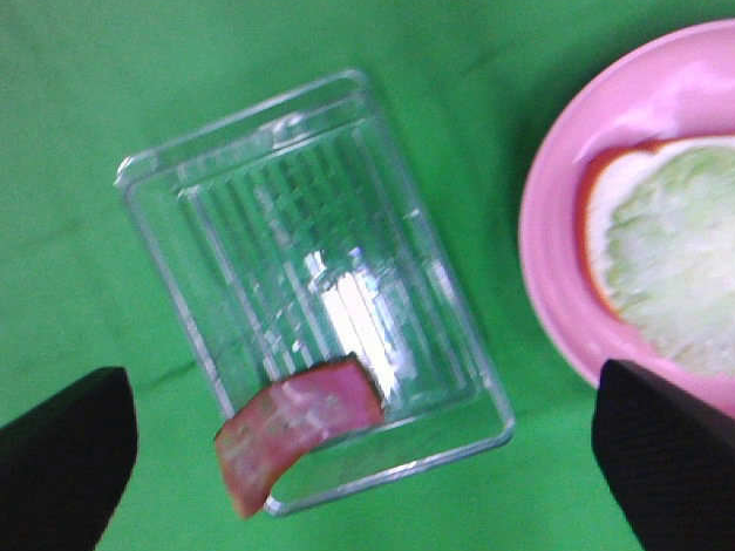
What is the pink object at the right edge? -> It is a pink plate or shallow bowl.
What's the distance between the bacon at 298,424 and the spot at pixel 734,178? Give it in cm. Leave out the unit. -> 25.9
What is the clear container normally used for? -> It is normally used for holding or storing things such as food.
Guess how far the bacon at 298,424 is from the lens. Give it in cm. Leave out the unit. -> 33.3
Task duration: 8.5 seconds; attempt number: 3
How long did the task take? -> The task took 8.5 seconds.
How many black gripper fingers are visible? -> Two
